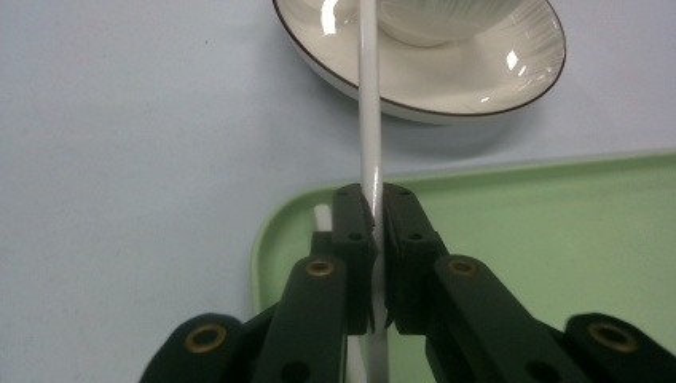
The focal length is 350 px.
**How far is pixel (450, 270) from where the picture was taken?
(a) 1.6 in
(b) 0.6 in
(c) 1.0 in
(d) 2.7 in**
d

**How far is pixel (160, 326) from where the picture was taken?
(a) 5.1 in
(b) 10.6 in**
a

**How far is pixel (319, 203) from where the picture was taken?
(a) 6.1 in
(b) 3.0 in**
a

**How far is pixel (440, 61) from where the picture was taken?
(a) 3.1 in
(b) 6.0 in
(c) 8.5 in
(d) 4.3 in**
c

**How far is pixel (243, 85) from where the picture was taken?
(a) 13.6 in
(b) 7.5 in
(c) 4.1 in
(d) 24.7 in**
b

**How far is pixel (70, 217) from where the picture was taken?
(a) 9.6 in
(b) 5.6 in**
b

